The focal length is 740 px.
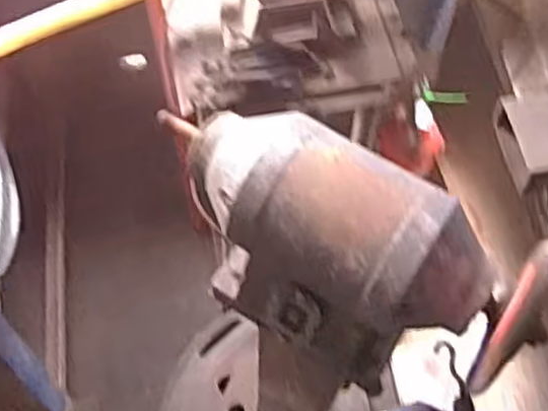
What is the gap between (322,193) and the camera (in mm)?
575

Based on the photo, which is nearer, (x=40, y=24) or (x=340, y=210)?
(x=340, y=210)

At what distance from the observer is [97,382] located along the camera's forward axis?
169.1 centimetres

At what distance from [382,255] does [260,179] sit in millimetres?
112

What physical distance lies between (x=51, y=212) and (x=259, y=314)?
1.11m

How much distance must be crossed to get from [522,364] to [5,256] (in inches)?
41.85

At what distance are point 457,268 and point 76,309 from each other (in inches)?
51.38

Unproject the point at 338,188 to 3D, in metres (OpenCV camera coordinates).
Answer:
(0.050, -0.014, 0.577)

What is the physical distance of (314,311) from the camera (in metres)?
0.65

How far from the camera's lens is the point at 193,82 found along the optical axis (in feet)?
3.33

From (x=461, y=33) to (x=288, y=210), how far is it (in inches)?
50.86

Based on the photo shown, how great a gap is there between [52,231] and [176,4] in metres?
0.78

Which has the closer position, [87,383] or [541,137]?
[541,137]

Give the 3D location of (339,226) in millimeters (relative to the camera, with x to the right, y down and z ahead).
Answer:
(51, 16, 569)

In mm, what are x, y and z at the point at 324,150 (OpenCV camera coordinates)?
(40, -44, 593)

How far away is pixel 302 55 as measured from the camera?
1016 mm

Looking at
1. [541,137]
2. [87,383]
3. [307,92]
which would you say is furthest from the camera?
[87,383]

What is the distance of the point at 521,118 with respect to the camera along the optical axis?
828 mm

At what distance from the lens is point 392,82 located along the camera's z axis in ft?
3.35

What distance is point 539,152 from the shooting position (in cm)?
81.5

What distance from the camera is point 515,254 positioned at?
1757 millimetres

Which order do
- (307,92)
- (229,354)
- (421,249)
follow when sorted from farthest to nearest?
(229,354) > (307,92) > (421,249)
